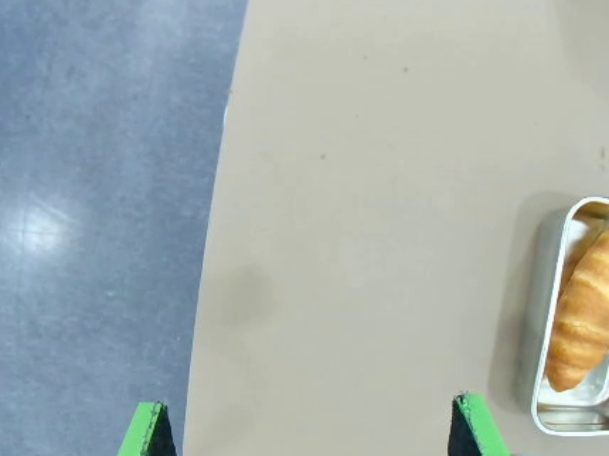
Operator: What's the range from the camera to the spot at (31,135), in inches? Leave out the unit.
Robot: 48.0
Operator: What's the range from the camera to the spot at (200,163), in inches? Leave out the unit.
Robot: 49.1
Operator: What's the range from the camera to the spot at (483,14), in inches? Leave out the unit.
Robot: 15.4
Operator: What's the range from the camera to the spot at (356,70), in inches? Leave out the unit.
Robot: 15.1
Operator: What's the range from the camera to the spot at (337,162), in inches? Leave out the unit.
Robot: 15.0
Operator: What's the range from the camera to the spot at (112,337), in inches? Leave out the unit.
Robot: 48.2
